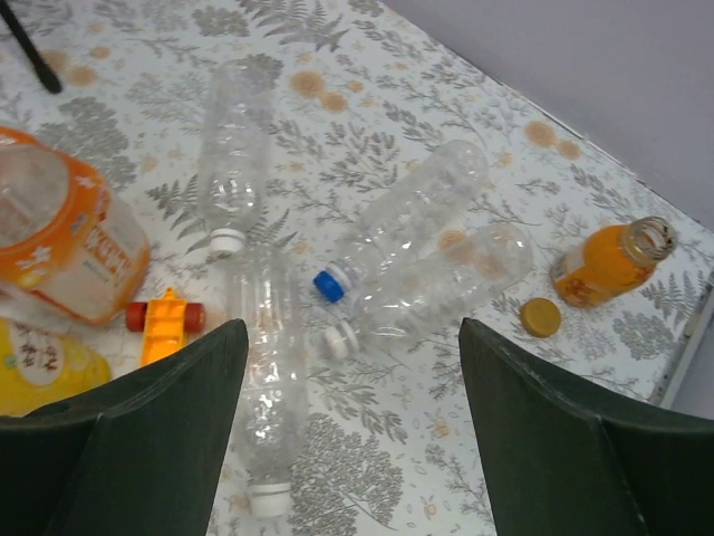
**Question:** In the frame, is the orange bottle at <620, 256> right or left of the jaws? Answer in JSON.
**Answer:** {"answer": "right"}

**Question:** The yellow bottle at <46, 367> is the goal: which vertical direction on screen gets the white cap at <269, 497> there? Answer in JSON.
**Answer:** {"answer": "up"}

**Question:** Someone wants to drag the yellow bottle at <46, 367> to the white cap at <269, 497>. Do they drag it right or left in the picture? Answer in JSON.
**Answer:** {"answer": "right"}

